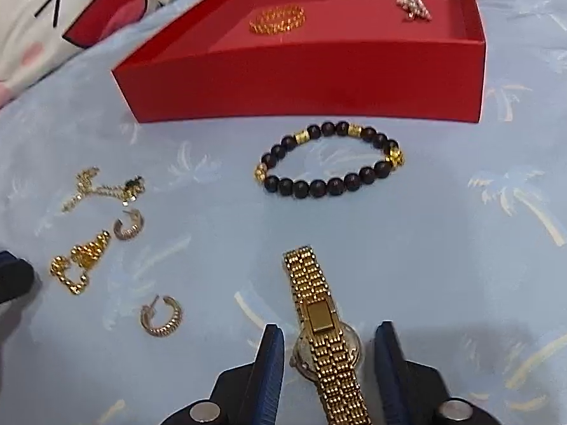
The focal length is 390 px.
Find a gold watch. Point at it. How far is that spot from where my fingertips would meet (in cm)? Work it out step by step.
Where the fingertips would meet: at (331, 349), depth ≈ 12.9 cm
Gold watch: at (329, 353), depth ≈ 12.6 cm
Ahead = object depth - fingertip depth = 12.6 - 12.9 = -0.3 cm
Right of the fingertips ≈ -0.1 cm
Down from the fingertips ≈ 0.1 cm
Straight-line distance = √(ahead² + right² + down²) = √((-0.3)² + (-0.1)² + 0.1²) = 0.3 cm
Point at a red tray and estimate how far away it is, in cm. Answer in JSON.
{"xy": [299, 84], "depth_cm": 21.2}
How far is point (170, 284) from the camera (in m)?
0.162
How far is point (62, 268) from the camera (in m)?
0.178
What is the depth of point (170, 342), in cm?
14.3
